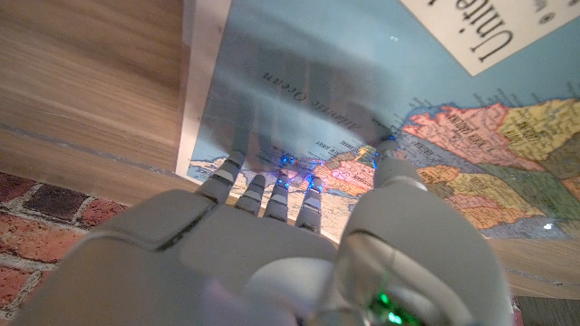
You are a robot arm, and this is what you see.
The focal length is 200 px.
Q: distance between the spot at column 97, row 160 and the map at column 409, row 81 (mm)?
about 357 mm
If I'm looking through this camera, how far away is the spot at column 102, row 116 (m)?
about 0.180 m
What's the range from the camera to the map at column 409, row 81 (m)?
about 0.100 m
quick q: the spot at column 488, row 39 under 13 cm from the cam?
yes
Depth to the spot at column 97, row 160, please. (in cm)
about 26.4 cm
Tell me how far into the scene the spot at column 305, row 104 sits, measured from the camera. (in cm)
about 12.3 cm
